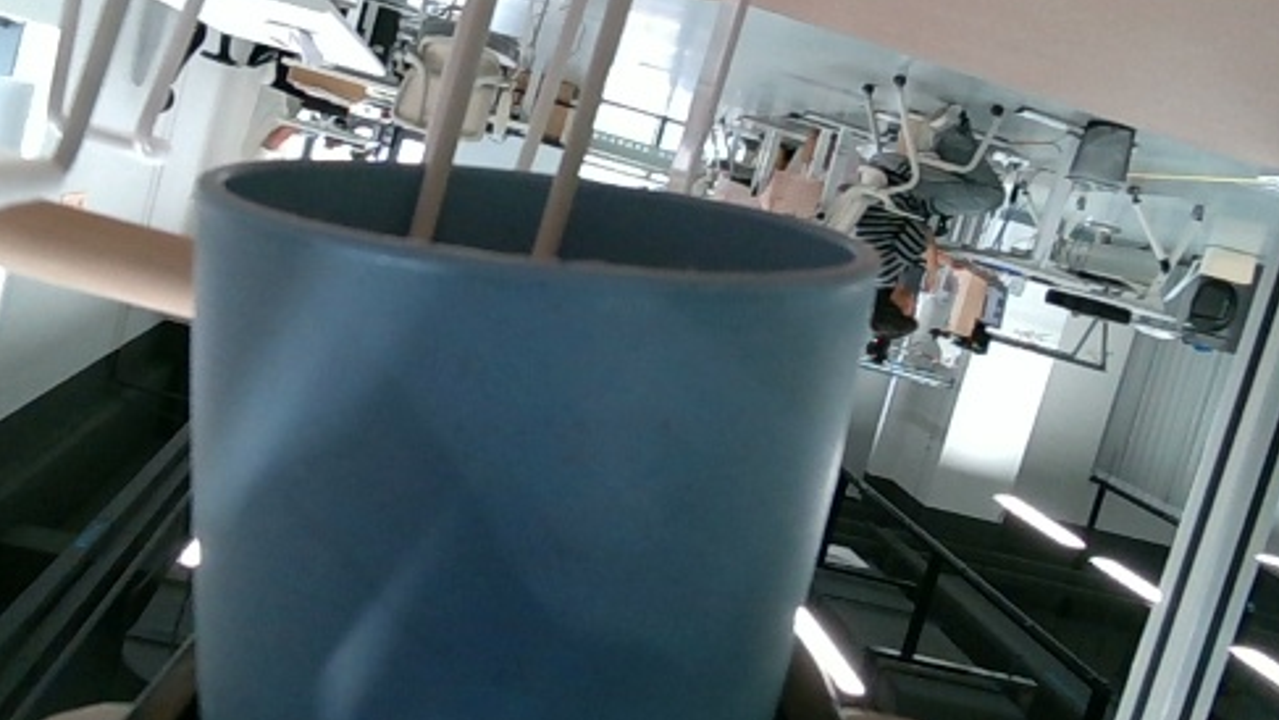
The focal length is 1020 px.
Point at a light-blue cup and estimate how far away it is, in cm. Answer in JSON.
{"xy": [513, 495], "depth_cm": 9.4}
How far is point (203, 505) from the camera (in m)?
0.112
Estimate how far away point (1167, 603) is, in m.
0.727
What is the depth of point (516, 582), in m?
0.096
